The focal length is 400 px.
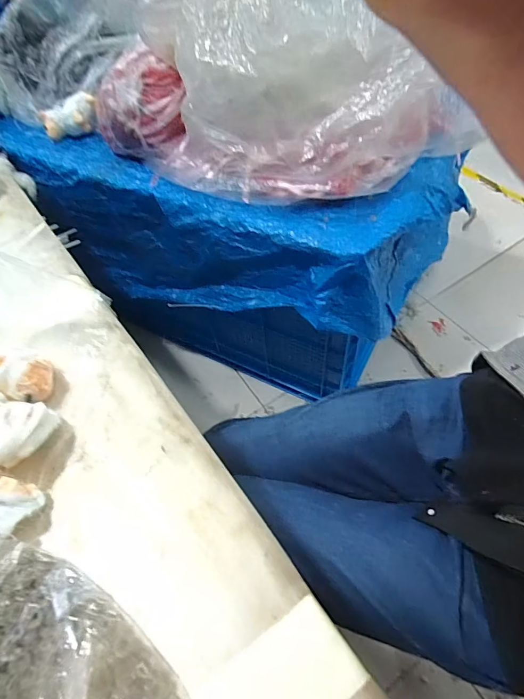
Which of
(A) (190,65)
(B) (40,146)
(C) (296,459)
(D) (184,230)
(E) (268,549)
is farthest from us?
(B) (40,146)

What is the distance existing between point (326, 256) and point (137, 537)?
506mm

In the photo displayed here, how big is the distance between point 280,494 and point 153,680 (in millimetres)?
225

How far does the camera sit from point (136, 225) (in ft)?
2.69

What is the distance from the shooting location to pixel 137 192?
0.74 meters

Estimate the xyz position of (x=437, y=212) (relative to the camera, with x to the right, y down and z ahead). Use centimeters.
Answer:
(29.7, -23.2, 67.4)

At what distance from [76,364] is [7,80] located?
93.0cm

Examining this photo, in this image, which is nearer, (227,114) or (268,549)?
(268,549)

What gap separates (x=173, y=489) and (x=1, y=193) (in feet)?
1.32

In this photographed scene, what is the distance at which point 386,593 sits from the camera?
1.093 feet

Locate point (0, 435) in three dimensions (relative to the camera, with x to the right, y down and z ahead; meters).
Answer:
(-0.158, 0.052, 0.241)

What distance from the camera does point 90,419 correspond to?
0.933 feet

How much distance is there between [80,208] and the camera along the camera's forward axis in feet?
2.81

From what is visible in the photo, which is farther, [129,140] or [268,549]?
[129,140]

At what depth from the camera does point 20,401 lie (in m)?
0.27

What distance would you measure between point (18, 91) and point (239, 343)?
0.75 meters

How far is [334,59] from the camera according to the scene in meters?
0.56

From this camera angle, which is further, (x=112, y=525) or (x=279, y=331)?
(x=279, y=331)

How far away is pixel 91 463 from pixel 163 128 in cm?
65.1

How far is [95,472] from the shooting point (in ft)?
0.86

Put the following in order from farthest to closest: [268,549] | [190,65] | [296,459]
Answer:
[190,65]
[296,459]
[268,549]

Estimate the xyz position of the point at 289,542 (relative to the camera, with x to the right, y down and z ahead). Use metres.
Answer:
(0.026, 0.181, 0.375)

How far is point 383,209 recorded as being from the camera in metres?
0.65
